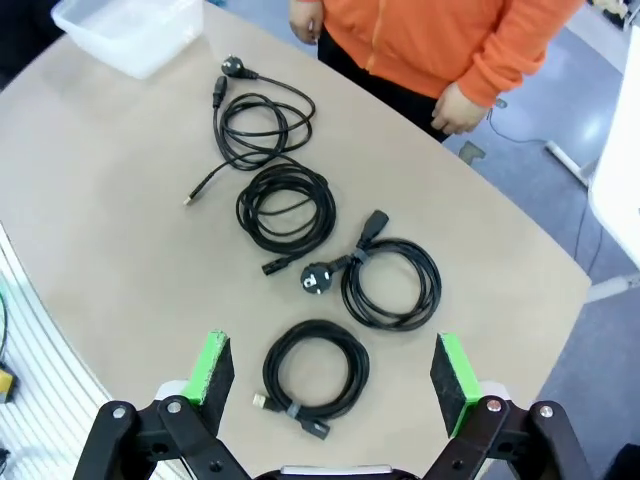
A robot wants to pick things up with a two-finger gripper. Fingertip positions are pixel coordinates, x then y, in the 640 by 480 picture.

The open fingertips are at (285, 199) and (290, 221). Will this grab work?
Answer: Yes

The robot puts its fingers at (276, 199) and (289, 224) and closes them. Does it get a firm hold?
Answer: Yes

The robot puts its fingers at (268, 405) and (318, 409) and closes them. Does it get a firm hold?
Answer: No

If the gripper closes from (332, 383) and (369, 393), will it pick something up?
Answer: Yes

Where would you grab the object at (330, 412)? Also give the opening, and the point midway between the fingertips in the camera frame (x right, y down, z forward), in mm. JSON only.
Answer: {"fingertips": [[329, 383], [348, 422]], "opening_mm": 55, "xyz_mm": [19, 185, 409]}

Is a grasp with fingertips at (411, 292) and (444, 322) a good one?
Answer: Yes

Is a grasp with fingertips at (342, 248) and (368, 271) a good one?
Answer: Yes

